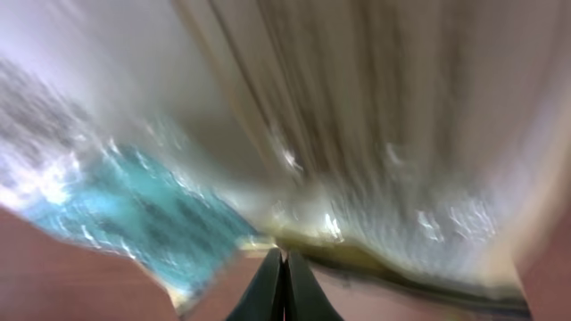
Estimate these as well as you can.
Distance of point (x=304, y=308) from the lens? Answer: 5.9 centimeters
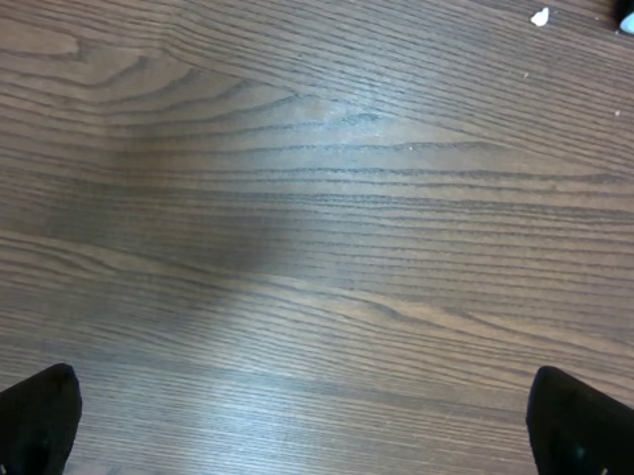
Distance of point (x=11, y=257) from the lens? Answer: 26.2 centimeters
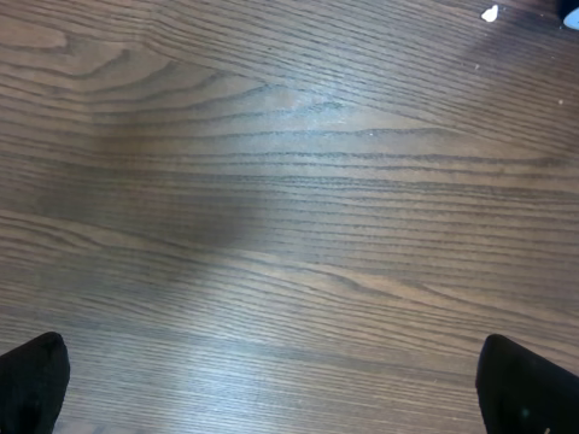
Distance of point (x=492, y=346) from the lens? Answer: 9.0 centimeters
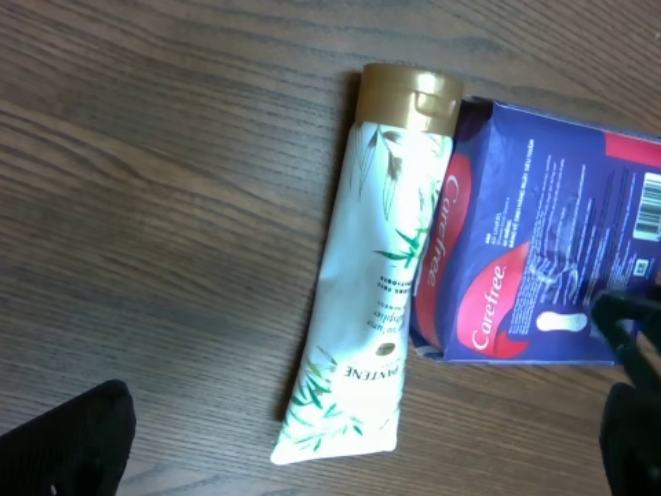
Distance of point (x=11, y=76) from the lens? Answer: 20.3 centimeters
